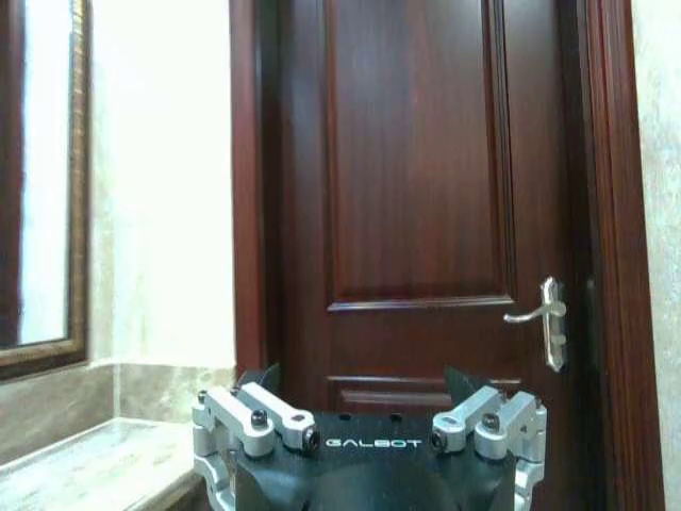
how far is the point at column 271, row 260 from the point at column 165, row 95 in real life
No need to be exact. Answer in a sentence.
Measured in 3D, the distance from the point at column 165, row 95 to the point at column 271, row 260 is 18 inches.

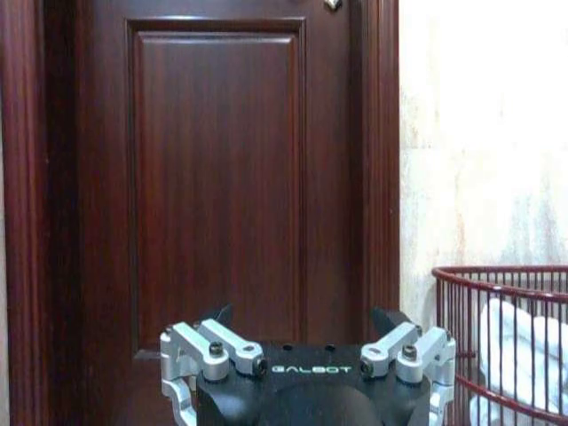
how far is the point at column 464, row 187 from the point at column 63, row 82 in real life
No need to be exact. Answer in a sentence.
Measured in 3D, the distance from the point at column 63, row 82 to the point at column 464, row 187 is 36 inches.

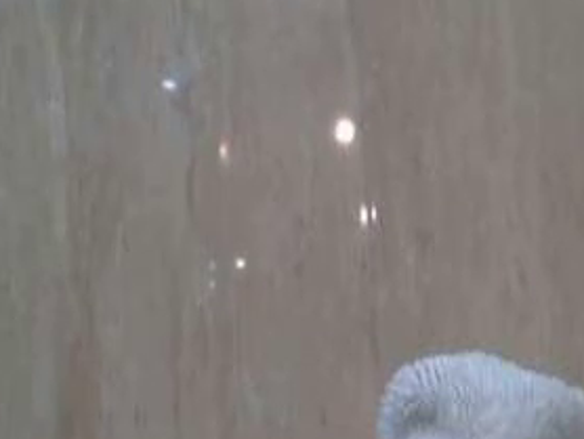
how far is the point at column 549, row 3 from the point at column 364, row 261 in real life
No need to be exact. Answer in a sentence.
Measured in 3D, the distance from the point at column 364, row 261 to the point at column 549, row 3 is 6 inches.

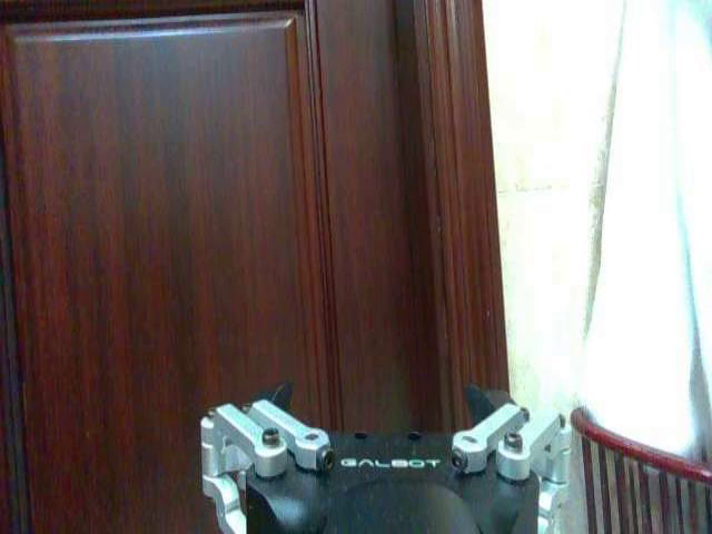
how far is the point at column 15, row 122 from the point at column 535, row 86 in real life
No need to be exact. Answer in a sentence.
Measured in 3D, the distance from the point at column 535, row 86 to the point at column 15, row 122 is 27 inches.

